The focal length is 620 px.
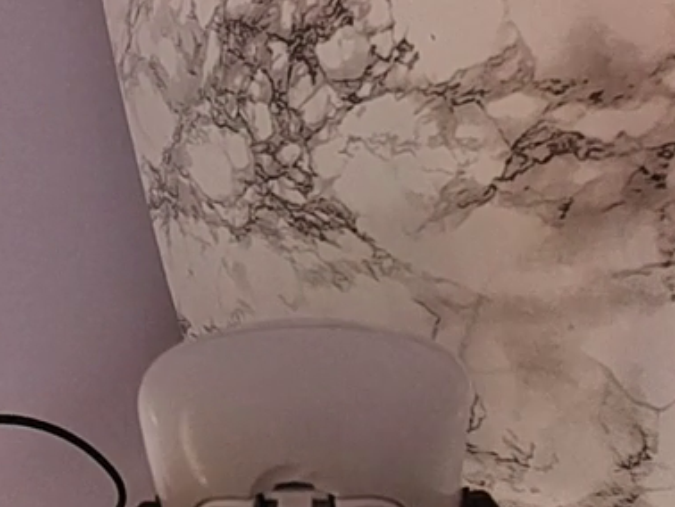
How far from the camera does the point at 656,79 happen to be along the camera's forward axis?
142mm

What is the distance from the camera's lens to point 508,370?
220mm

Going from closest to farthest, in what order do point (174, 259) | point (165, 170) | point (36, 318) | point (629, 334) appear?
1. point (629, 334)
2. point (165, 170)
3. point (174, 259)
4. point (36, 318)

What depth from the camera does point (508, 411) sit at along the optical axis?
0.738ft

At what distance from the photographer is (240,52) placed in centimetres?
33.4

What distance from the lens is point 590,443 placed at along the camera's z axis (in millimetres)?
192

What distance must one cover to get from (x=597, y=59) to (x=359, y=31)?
0.368 feet

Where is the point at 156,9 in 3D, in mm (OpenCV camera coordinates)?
(-138, -187, 433)

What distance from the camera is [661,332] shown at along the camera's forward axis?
0.160 meters

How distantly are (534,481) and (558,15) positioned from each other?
167 mm

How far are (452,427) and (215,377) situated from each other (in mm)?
32

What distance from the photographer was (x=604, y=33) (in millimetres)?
150

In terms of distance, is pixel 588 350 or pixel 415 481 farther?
pixel 588 350

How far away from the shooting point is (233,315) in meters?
0.452

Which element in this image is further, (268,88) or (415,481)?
(268,88)

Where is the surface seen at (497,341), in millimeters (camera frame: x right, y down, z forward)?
(59, 33, 221)

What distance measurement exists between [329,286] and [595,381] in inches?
6.31
